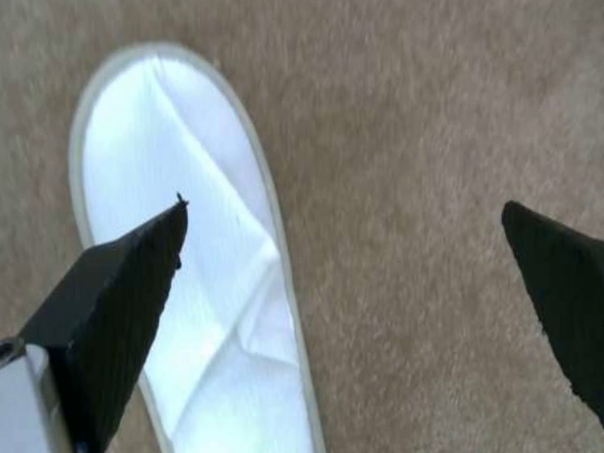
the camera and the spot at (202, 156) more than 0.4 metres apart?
No

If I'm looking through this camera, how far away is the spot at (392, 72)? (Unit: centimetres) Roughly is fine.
30 centimetres

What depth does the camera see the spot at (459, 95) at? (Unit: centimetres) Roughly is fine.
31 centimetres

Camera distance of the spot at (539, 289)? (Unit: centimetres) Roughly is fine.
10 centimetres

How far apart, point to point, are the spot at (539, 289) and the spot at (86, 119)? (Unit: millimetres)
256 millimetres

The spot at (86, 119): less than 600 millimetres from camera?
Yes

